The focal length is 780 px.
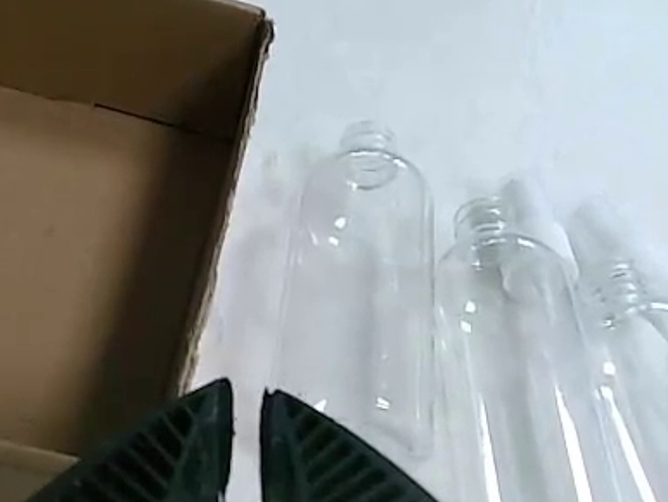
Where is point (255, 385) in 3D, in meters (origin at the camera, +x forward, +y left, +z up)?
(0.217, 0.022, -0.037)

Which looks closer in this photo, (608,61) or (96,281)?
(96,281)

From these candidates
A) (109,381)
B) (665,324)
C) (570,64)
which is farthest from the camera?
(570,64)

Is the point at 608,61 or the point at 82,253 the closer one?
the point at 82,253

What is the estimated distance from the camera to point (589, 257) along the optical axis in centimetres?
27.5

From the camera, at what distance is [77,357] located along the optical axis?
0.668ft

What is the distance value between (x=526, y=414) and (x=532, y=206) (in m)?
0.083

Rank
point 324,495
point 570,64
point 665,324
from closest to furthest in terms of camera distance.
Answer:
point 324,495, point 665,324, point 570,64

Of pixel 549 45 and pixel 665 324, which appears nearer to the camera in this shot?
pixel 665 324

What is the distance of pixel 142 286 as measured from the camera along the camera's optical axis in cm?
22.2

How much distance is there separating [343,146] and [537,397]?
109mm

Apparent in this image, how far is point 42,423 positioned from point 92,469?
0.316 feet

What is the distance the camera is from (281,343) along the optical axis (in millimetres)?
227

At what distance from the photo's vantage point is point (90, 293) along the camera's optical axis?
0.216 m

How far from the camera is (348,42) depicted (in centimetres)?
32.2

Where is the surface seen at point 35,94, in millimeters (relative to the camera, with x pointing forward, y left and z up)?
(256, 99, 52)

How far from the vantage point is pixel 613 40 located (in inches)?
14.29

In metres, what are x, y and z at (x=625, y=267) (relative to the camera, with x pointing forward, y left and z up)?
(0.273, -0.096, -0.006)

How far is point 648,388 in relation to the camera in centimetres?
25.0

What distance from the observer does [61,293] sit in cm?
21.4

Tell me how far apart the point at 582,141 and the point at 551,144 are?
14mm

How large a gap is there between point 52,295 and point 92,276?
1.3 centimetres

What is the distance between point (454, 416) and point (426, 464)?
0.018 m
